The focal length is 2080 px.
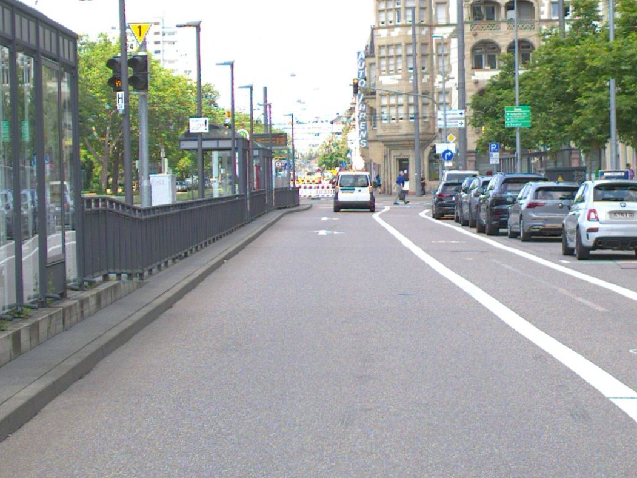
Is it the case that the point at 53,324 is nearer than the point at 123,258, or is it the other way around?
the point at 53,324

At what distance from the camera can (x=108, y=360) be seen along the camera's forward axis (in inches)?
649

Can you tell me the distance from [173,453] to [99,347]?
226 inches

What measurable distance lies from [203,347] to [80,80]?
9.86 ft

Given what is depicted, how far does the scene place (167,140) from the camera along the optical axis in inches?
1236

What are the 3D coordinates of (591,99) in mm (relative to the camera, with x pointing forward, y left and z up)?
(74319, -9781, 4960)

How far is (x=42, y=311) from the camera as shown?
17069 millimetres

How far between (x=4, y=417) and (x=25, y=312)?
182 inches

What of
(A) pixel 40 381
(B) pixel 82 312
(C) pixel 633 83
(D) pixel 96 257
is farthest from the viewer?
(C) pixel 633 83

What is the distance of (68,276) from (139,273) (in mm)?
6229

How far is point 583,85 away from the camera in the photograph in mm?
72744

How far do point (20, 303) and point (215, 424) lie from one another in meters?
3.46

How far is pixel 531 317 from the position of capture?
2294 cm

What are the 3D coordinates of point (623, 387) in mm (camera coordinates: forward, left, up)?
(15210, -2236, -1082)

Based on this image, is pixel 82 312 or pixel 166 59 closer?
pixel 82 312

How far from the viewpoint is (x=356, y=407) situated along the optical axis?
1374 cm

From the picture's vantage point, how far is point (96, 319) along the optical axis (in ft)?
64.4

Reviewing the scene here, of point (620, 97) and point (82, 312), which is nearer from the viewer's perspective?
point (82, 312)

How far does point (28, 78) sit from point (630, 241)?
74.3 ft

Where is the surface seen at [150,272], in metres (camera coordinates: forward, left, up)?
(26.09, 2.11, -0.41)

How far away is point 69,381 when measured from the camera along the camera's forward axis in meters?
14.3

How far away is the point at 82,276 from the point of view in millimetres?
19702

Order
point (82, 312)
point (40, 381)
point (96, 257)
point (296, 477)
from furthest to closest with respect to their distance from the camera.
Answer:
point (96, 257) → point (82, 312) → point (40, 381) → point (296, 477)
